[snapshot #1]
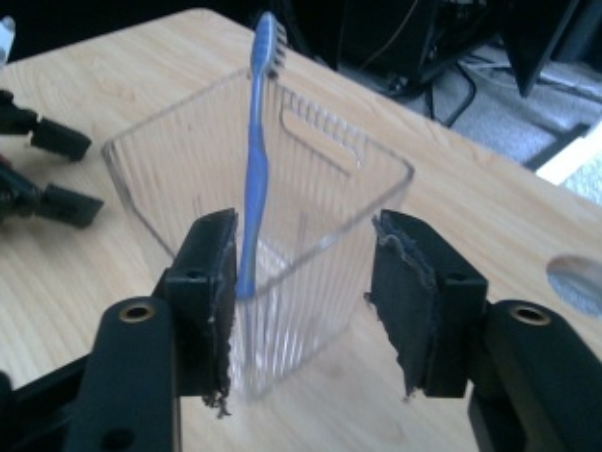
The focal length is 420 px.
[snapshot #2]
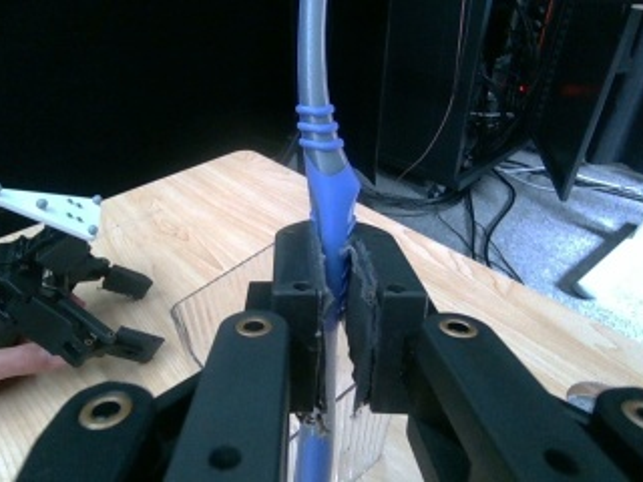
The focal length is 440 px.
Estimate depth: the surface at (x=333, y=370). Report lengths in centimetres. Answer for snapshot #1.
22.8 cm

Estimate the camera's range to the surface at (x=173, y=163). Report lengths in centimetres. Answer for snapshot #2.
116.6 cm

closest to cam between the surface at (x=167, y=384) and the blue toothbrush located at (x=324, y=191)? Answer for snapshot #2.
the blue toothbrush located at (x=324, y=191)

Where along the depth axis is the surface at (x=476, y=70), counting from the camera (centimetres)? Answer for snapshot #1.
181.3 cm

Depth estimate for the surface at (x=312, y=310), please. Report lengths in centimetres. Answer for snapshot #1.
18.3 cm

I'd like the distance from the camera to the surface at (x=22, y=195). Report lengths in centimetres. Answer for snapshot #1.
23.4 cm

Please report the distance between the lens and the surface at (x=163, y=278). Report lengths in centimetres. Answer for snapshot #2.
42.9 cm

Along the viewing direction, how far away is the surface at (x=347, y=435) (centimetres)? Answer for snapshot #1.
20.6 cm

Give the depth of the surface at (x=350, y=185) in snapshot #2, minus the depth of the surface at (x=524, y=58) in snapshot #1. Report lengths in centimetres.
-142.2 cm

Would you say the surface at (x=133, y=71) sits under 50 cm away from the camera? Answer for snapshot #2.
no

